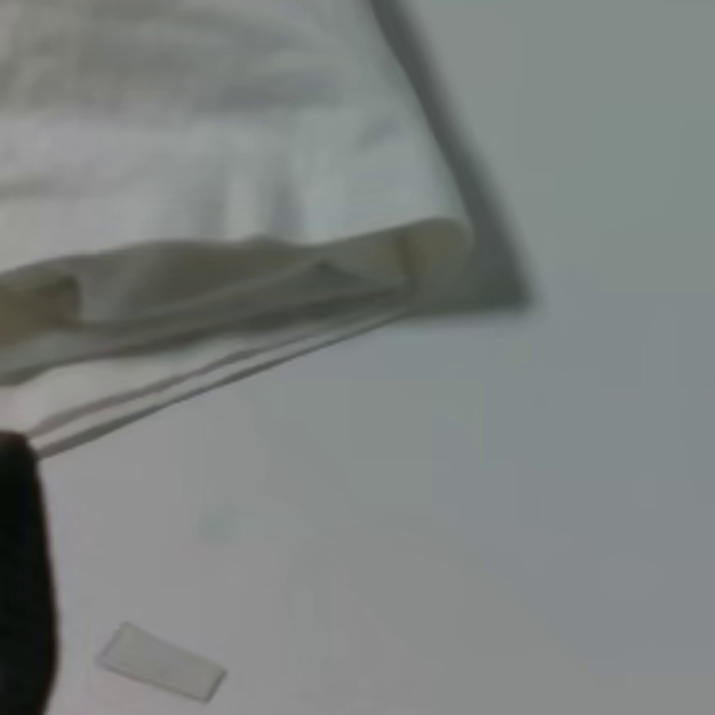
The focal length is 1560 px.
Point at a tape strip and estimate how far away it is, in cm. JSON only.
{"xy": [162, 664], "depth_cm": 34.1}
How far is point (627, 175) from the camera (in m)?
0.440
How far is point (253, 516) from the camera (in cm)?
36.5
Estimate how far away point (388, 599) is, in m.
0.353
